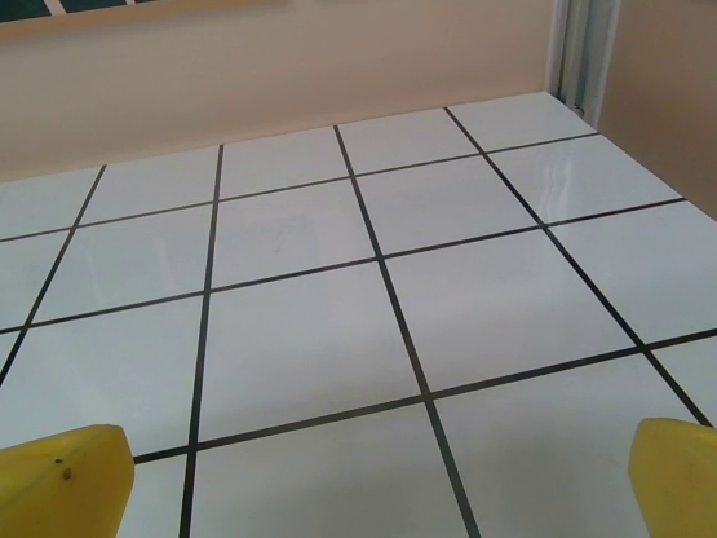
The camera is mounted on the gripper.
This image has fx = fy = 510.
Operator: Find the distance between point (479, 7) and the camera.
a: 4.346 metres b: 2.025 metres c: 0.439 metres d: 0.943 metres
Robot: c
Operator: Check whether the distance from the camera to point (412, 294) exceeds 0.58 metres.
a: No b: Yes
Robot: a
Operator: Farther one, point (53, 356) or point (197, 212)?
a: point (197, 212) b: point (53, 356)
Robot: a
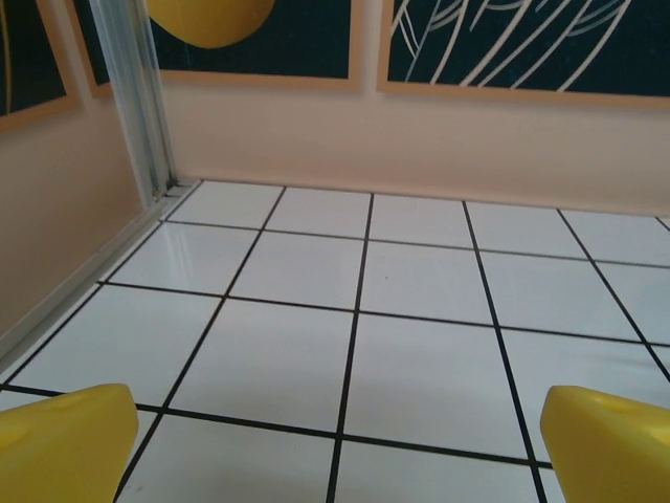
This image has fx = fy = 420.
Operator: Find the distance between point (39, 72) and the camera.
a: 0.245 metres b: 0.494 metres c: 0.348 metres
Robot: c
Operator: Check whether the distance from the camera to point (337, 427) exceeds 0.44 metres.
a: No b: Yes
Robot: a
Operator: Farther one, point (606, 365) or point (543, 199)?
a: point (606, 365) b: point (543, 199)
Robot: b
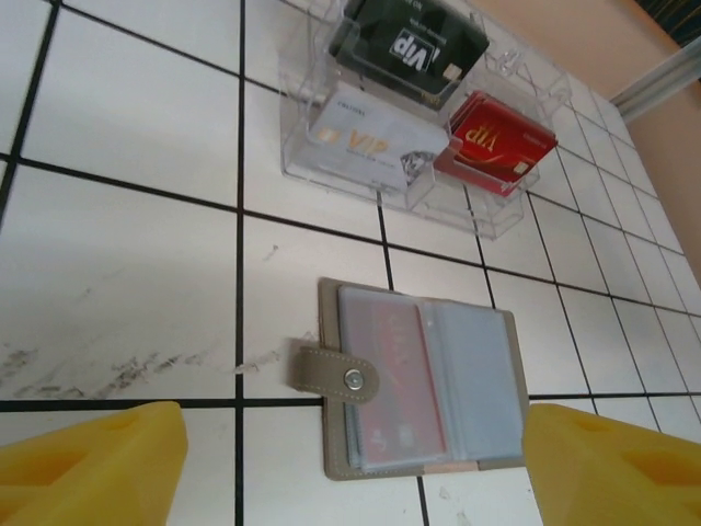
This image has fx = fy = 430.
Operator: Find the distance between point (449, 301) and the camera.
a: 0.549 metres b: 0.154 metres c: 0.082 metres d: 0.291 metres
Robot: d
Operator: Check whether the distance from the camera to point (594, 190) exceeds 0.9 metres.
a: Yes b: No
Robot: b
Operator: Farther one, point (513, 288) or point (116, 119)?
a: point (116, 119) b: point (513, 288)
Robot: b
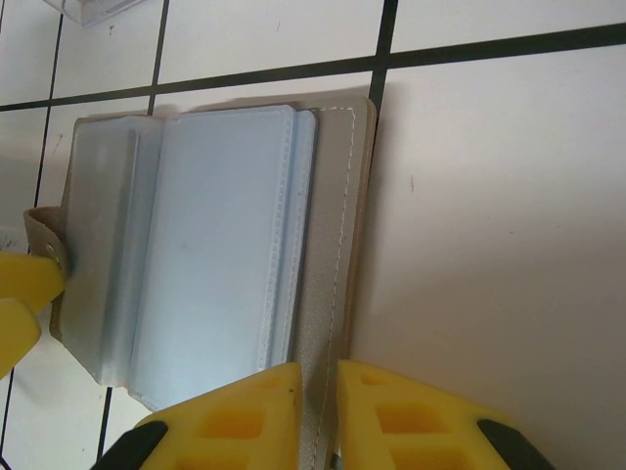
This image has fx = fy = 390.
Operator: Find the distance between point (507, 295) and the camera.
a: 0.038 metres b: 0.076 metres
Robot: b
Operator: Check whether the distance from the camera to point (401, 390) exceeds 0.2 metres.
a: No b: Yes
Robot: a
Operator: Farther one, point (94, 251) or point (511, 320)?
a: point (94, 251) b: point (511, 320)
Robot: a
